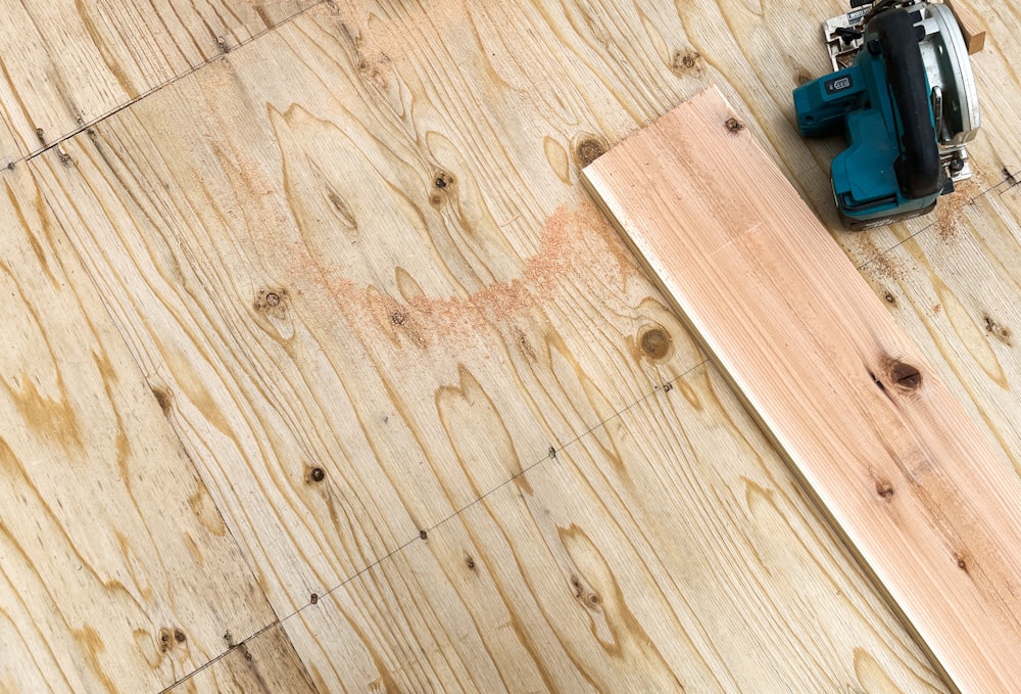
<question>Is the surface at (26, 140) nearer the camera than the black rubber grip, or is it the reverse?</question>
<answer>The black rubber grip, by the look of it.</answer>
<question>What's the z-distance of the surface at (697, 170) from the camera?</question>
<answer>The surface at (697, 170) sits about 4.1 feet away.</answer>
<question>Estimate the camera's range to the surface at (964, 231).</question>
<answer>Depth: 4.1 feet.</answer>
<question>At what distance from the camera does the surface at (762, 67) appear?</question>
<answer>Looks like 4.3 feet.</answer>
